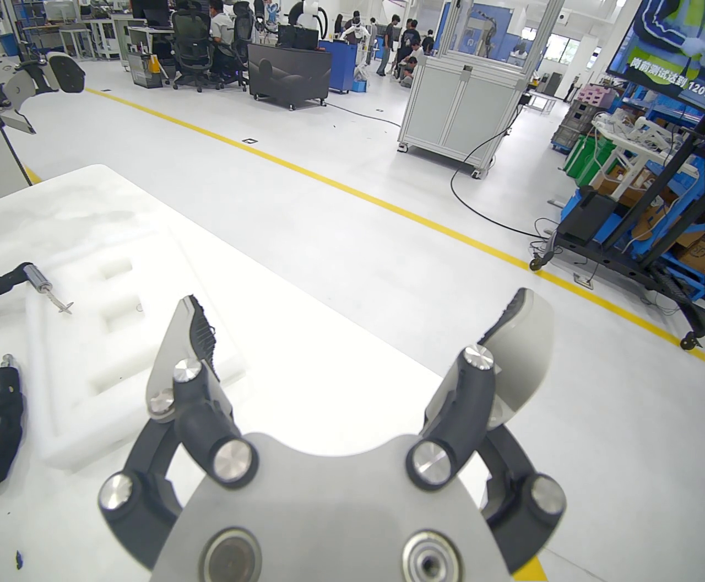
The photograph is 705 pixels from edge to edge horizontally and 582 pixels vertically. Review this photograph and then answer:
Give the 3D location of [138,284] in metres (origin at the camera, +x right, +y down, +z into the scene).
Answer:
(-0.294, 0.004, 0.371)

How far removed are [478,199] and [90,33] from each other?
6.270 m

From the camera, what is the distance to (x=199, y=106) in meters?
2.765

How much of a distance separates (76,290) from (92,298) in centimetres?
3.3

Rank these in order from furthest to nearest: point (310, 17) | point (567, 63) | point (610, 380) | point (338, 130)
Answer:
point (567, 63) > point (310, 17) > point (338, 130) > point (610, 380)

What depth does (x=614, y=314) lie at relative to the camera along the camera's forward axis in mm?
1398

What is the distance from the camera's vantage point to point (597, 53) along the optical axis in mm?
4513

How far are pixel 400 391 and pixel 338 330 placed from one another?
0.392 ft

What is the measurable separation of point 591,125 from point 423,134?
123.44 inches

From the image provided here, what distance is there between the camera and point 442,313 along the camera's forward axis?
4.001 feet

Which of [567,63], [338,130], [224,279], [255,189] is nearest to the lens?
[224,279]

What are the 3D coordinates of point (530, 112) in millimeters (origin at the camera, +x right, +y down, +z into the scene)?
(4092, -3680, 5352)

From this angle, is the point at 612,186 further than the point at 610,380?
Yes

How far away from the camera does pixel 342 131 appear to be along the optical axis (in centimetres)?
278.5

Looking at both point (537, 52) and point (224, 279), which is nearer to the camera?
point (224, 279)

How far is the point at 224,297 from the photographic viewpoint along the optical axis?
15.75 inches

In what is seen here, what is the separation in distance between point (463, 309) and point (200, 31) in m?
4.108

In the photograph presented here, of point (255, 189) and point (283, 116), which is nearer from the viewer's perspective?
point (255, 189)

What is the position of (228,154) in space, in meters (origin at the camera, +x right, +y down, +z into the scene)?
(-0.898, -1.002, 2.044)

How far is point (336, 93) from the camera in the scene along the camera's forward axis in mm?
4097

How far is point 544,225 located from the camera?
2036 mm

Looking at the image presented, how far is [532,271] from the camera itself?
156.1 cm

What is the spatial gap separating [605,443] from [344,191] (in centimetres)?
188.3
